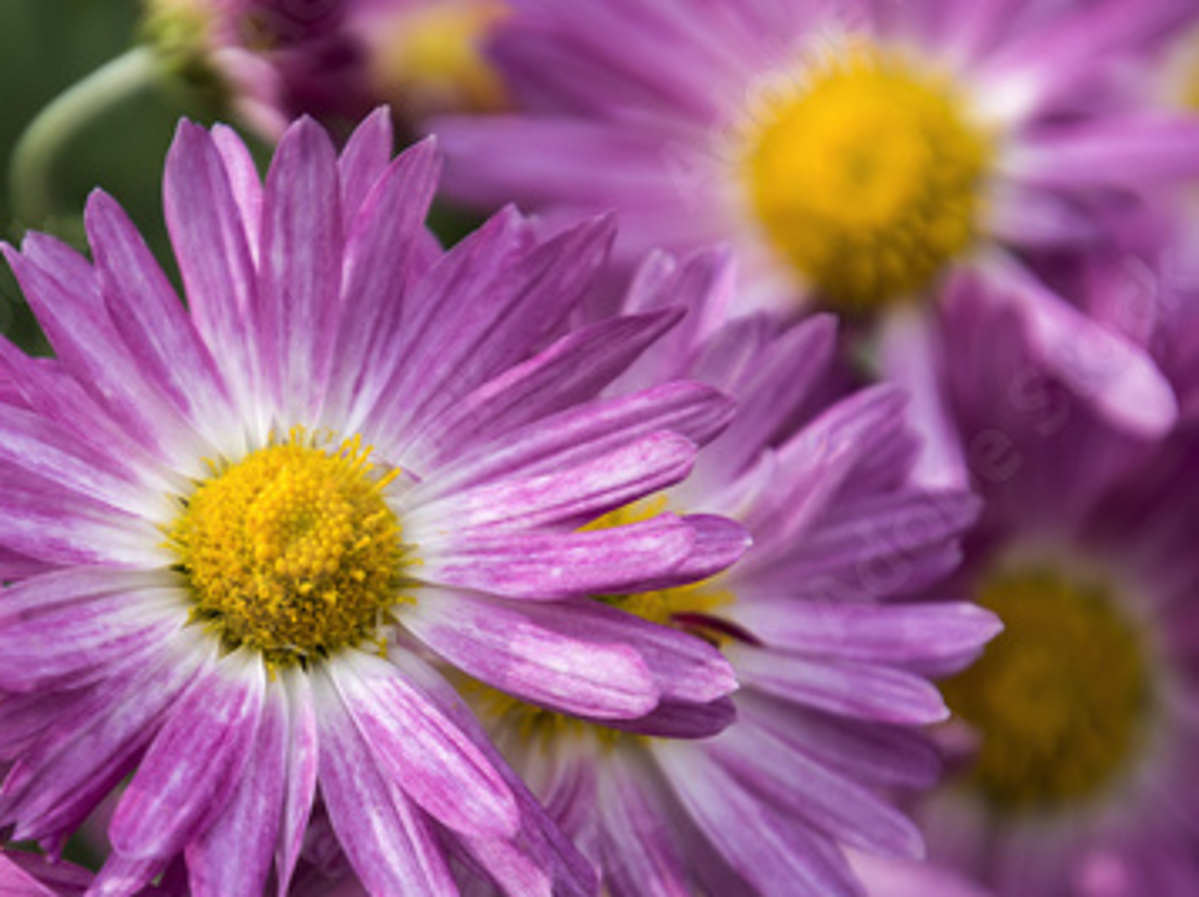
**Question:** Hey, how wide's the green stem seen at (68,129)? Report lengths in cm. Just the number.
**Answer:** 0.3

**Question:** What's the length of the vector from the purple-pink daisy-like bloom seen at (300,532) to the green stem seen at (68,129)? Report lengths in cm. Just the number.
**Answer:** 5.3

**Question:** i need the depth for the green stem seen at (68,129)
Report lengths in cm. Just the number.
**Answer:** 21.1

